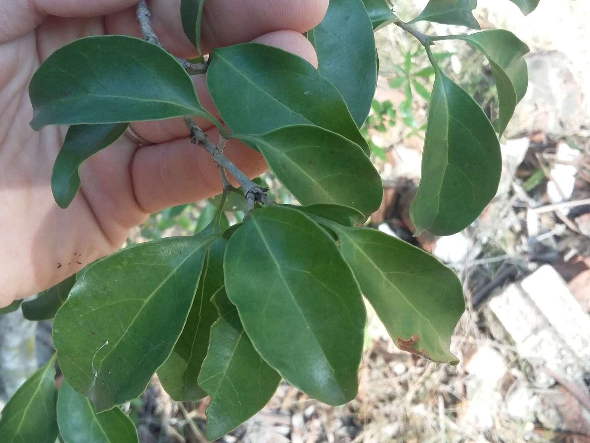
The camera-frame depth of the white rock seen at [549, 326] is 71 cm.
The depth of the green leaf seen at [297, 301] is 24 cm.
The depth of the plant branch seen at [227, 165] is 27 cm.
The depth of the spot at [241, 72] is 29 cm.
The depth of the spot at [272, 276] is 24 cm.
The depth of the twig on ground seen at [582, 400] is 70 cm.
